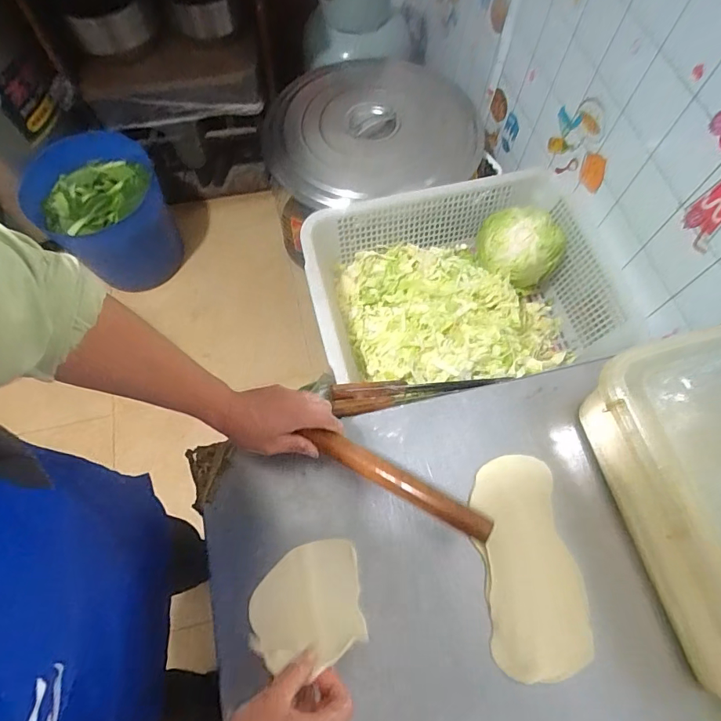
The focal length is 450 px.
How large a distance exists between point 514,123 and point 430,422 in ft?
2.65

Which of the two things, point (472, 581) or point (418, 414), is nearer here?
point (472, 581)

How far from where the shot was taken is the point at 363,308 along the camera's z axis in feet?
3.03

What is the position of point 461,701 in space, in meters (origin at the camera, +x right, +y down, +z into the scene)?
(0.104, 0.349, 0.463)

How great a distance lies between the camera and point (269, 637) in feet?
1.56

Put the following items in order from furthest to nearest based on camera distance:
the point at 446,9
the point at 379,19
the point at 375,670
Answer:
the point at 446,9 > the point at 379,19 > the point at 375,670

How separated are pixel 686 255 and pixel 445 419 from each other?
1.426 ft

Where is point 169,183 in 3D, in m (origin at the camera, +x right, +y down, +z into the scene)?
(-0.700, -0.648, 1.655)

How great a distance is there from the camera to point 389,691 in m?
0.47

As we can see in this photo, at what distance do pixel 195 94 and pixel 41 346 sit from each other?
1284 mm

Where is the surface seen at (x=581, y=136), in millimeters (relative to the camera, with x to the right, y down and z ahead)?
(400, -405, 816)

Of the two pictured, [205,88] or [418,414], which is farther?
[205,88]

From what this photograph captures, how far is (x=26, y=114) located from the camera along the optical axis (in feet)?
3.94

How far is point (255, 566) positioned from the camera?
52.1cm

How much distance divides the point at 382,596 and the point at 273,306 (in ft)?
4.32

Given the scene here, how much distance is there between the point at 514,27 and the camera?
0.92 metres

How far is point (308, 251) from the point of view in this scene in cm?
81.4

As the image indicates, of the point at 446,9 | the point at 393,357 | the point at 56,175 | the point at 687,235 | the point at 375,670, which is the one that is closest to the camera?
the point at 375,670

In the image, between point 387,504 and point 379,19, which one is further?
point 379,19

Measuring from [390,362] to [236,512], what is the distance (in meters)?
0.41

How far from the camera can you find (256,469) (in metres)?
0.56

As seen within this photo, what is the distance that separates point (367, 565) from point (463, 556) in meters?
0.11

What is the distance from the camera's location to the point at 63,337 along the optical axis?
0.33 m
